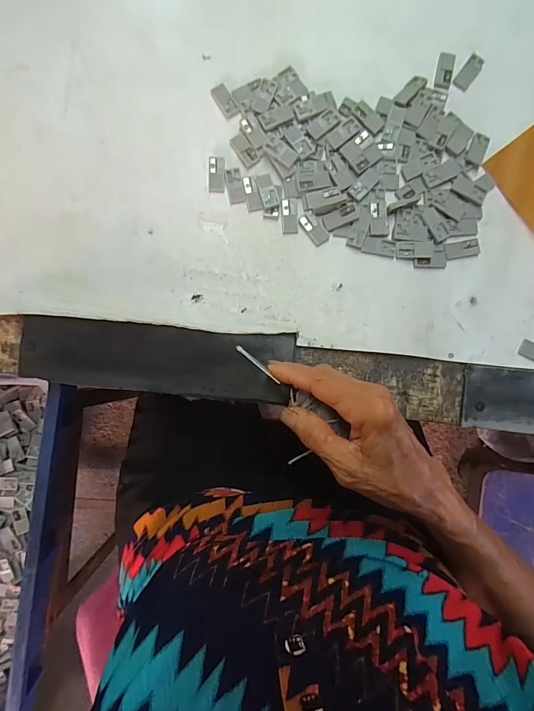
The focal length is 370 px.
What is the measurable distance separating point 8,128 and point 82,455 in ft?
2.711

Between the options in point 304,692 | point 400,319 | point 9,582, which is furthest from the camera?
point 9,582

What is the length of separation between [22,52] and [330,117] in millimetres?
264

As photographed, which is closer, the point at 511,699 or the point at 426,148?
the point at 511,699

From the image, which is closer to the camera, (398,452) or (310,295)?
(398,452)

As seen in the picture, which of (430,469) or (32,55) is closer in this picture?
(430,469)

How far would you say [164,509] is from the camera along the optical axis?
37.7 centimetres

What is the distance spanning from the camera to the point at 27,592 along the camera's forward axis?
0.393 metres

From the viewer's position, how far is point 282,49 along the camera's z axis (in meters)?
0.324

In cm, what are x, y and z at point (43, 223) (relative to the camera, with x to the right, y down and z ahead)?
(-18.3, -10.8, 30.6)

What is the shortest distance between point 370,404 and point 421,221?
0.178m

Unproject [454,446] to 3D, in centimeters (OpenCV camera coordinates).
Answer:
(48.8, 23.8, 97.3)

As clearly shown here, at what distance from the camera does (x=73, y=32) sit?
1.050 feet

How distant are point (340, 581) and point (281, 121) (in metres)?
0.355

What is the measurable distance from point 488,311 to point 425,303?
55 mm

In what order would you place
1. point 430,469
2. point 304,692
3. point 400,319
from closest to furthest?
point 304,692
point 430,469
point 400,319

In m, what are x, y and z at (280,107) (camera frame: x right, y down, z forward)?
(0.011, -0.208, 0.312)

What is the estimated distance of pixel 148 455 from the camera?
1.355 feet

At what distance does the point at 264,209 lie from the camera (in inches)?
12.12

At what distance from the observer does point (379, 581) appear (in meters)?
0.252

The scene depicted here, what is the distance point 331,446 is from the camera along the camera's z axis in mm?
232

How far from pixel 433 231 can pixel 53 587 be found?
60.2cm

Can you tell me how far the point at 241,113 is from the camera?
0.314m
